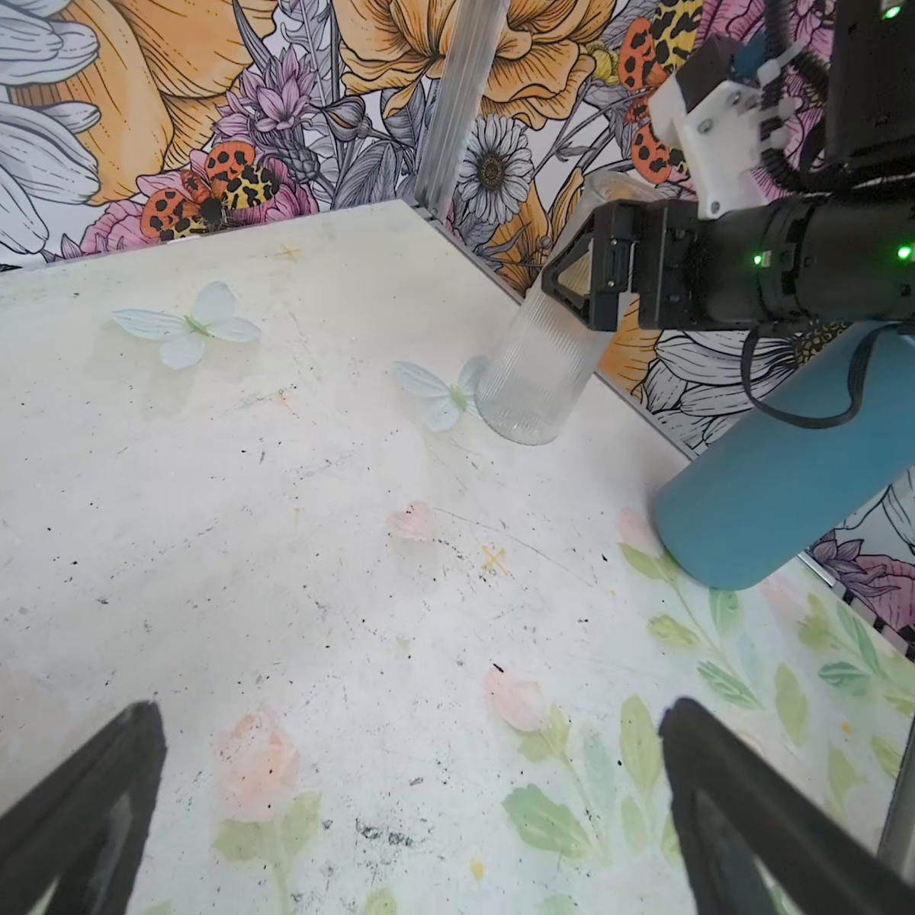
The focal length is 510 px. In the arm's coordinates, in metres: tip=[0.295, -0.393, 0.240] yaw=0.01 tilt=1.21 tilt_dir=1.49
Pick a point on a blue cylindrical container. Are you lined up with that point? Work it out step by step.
Blue cylindrical container: at (776, 481)
Going straight down, the gripper lands at: (300, 863)
Offset right in the picture ~ 0.287 m
Offset up in the picture ~ 0.190 m
Picture right, in the arm's axes = (cos(yaw), sin(yaw)) = (cos(0.01), sin(0.01)) = (1.000, 0.010)
Picture up, in the arm's axes = (-sin(yaw), cos(yaw)) = (-0.010, 1.000)
Move = offset right * picture right + offset up * picture up = 0.287 * (1.000, 0.010) + 0.190 * (-0.010, 1.000) = (0.285, 0.193) m
Goal = tip + move = (0.295, -0.393) + (0.285, 0.193) = (0.580, -0.200) m
Distance to move = sqrt(0.285**2 + 0.193**2) = 0.344 m
Lined up (within 0.02 m)? 0.344 >= 0.02, so no
